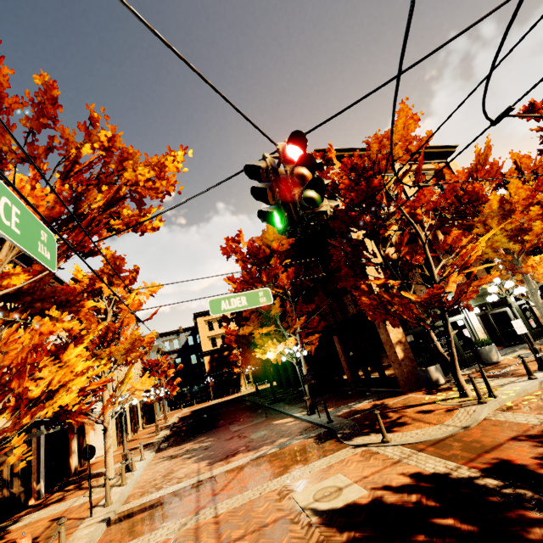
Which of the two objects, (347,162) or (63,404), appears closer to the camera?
(63,404)

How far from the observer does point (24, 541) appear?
18.2 ft

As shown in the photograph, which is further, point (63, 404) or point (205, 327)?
point (205, 327)

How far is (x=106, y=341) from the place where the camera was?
1273cm

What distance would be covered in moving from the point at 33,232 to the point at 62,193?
4.74 m

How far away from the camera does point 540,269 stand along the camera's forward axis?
10.9 m

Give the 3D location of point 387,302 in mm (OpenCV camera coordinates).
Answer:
(4729, 1264, 11086)

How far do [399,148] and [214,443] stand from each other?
16.4 metres

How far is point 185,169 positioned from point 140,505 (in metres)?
10.9

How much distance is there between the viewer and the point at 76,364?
703 centimetres

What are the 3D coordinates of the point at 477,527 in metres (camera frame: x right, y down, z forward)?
(3.08, 3.82, 4.06)

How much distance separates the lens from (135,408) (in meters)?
29.0

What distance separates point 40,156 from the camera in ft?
21.5

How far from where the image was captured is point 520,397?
856 cm

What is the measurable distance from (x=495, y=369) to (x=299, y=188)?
14799 mm

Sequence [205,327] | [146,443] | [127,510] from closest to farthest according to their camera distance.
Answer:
[127,510] < [146,443] < [205,327]

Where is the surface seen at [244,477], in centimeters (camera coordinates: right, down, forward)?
(-84, 646, 852)

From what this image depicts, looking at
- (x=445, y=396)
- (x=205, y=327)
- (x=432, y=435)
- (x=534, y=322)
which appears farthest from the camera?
(x=205, y=327)

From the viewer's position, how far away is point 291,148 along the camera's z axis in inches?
113

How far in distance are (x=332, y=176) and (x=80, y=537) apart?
46.7 ft

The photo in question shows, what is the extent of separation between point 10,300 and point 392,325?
12229 millimetres

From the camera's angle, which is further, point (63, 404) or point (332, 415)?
point (332, 415)

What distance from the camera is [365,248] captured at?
11234 millimetres
